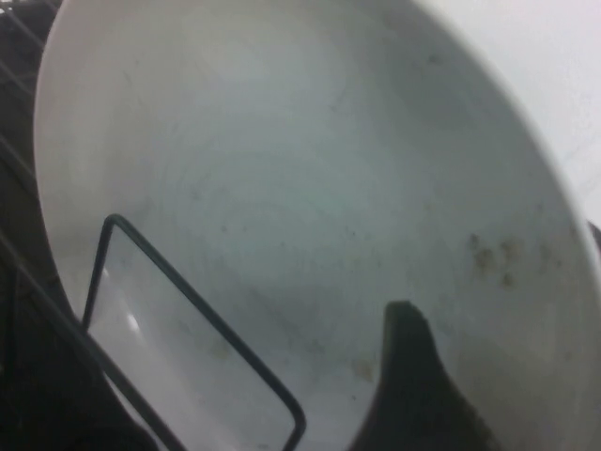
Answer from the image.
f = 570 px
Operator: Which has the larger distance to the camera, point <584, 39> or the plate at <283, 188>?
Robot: point <584, 39>
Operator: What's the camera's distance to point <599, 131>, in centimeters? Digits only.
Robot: 29.6
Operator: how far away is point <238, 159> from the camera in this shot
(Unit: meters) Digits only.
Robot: 0.162
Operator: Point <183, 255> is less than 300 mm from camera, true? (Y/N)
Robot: Y.
